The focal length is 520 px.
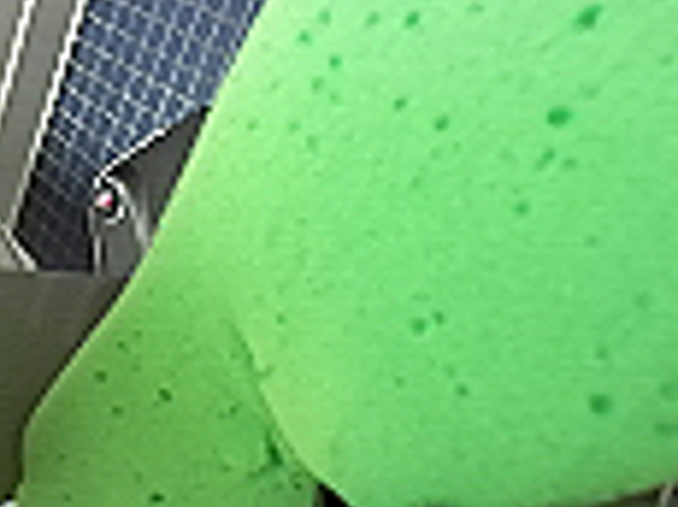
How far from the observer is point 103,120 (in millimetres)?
1013

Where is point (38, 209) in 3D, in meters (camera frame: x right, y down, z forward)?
(-0.690, -0.103, 1.111)

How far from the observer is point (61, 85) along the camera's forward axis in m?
1.069

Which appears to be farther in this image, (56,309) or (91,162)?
(91,162)

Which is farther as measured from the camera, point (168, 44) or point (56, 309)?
point (168, 44)

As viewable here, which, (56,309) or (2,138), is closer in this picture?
(56,309)

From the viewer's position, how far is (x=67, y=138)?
1.062m

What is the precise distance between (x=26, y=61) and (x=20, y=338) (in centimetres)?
110.4

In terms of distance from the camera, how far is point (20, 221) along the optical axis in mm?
1140

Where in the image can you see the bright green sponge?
[456,256]

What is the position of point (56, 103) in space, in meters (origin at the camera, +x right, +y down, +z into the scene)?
(-0.627, -0.335, 1.082)

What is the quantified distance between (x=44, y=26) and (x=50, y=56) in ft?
0.191

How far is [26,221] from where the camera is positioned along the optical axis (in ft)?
3.720

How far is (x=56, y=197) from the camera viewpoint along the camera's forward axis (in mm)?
1084

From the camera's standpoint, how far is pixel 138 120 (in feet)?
3.180

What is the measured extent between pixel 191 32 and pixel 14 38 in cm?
38.4

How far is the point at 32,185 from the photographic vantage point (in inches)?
44.23

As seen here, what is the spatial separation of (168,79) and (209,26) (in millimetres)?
124
